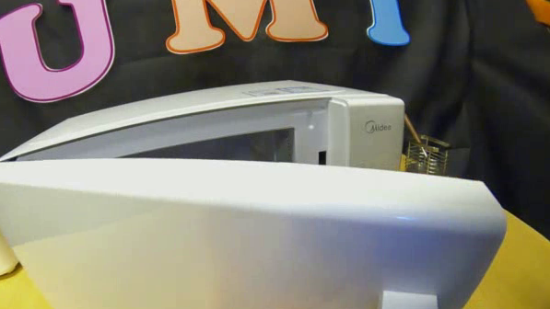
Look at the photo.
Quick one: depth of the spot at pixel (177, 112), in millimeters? 225 mm
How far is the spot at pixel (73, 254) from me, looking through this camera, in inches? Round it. 5 in
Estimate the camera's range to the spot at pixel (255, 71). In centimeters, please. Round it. 59 cm
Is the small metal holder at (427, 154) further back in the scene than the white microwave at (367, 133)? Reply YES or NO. YES
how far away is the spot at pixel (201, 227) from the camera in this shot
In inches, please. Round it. 4 in
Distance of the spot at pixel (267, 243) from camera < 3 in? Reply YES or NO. NO
